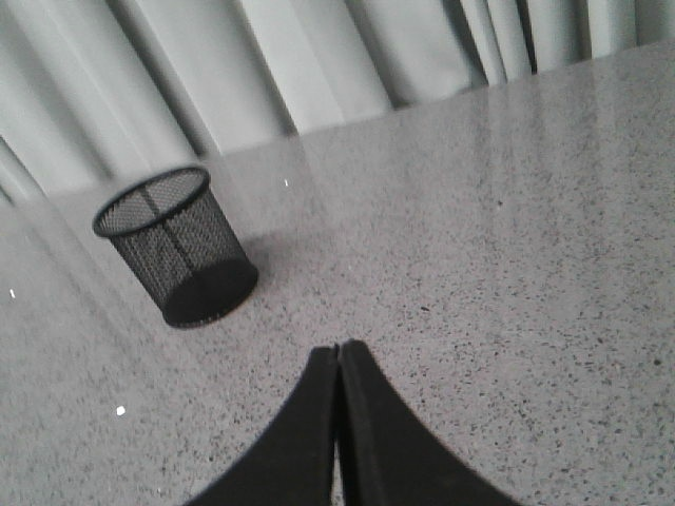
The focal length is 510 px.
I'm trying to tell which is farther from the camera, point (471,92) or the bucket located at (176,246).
point (471,92)

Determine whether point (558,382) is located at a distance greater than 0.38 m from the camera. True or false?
false

